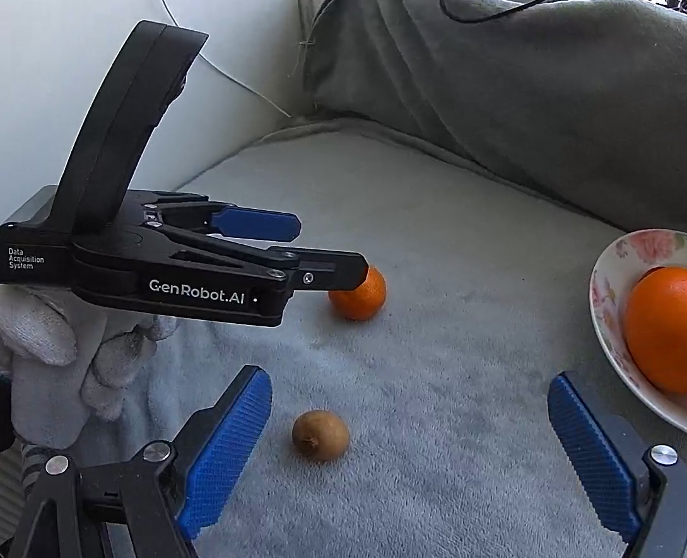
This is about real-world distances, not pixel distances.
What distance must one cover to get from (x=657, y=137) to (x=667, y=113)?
0.022m

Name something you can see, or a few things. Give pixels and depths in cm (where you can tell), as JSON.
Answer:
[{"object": "floral plate", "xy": [606, 273], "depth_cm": 20.7}, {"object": "white wall", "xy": [25, 78]}]

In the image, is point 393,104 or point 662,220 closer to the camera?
point 662,220

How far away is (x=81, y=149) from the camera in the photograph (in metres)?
0.107

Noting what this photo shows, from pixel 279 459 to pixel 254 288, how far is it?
104 millimetres

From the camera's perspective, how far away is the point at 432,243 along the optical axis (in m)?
0.295

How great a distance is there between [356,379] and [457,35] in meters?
0.283

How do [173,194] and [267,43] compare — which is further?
[267,43]

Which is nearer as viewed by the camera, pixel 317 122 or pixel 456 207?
pixel 456 207

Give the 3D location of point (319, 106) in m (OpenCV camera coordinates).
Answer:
(-0.037, -0.224, 0.476)

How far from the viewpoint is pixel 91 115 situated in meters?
0.105

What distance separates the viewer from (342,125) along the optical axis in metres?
0.466

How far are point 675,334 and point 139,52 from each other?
26.1 centimetres

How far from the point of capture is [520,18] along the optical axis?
0.217 m

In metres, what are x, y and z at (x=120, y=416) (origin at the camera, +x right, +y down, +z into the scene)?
(-0.150, 0.089, 0.213)

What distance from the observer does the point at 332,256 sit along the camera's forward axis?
0.579 ft

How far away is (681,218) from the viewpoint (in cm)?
22.3

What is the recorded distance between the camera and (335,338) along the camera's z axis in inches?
9.55
